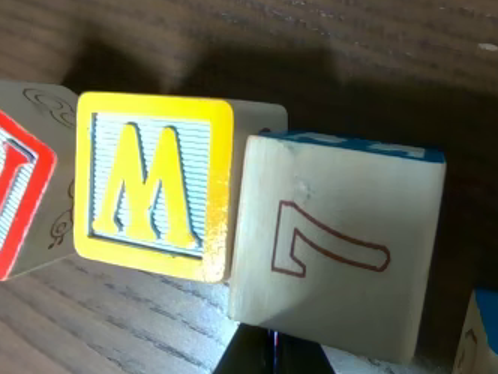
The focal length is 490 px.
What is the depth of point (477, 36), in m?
0.089
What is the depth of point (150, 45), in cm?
11.0
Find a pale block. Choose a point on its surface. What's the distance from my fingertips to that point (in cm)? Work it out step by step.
Where the fingertips would meet: pixel (264, 346), depth ≈ 9.5 cm
Pale block: pixel (341, 193), depth ≈ 7.1 cm
Ahead = object depth - fingertip depth = 7.1 - 9.5 = -2.4 cm
Right of the fingertips ≈ 1.1 cm
Down from the fingertips ≈ -3.1 cm
Distance = √(ahead² + right² + down²) = √((-2.4)² + 1.1² + (-3.1)²) = 4.1 cm
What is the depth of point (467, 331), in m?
0.089
